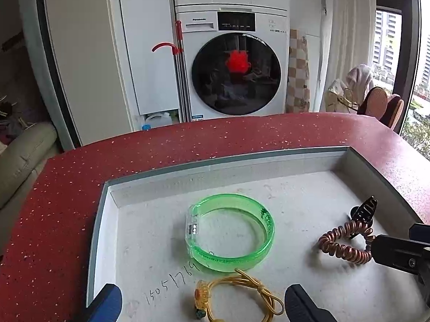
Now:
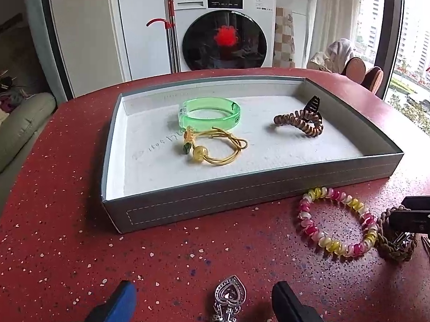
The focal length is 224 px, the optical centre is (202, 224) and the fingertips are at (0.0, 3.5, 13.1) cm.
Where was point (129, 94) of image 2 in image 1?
[120, 181]
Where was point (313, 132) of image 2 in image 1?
[364, 259]
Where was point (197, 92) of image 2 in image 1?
[212, 176]
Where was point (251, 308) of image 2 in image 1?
out of view
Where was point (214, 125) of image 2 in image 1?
[238, 266]
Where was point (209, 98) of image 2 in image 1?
[229, 195]
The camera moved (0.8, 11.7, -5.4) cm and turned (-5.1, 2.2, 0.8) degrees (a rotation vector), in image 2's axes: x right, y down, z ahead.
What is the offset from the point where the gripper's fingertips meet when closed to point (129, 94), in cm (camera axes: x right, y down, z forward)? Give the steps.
Same point in image 1: (120, 181)
Lens distortion: too large to triangulate
Estimated depth ≈ 25.3 cm
Right of the camera ≈ -9.9 cm
Down from the camera ≈ -17.6 cm
From the fingertips = (right, down, depth) - fingertips = (-9.9, -17.6, 25.3) - (0.0, 3.5, 13.1) = (-9.9, -21.1, 12.2) cm
Between the fingers? no
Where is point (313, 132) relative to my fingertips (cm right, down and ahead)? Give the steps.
Same point in image 1: (364, 259)
Lens distortion: too large to triangulate
Estimated depth ≈ 21.2 cm
Right of the camera ≈ 12.3 cm
Down from the camera ≈ -10.2 cm
From the fingertips = (right, down, depth) - fingertips = (12.3, -10.2, 21.2) - (0.0, 3.5, 13.1) = (12.3, -13.7, 8.1) cm
Between the fingers? no
